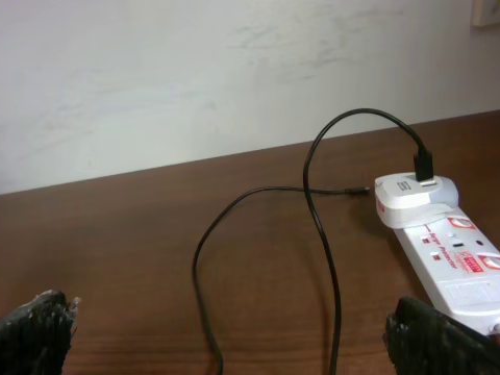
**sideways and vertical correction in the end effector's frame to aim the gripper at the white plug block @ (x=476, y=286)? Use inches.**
right by 7 inches, down by 4 inches

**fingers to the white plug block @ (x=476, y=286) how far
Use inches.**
approx. 10 inches

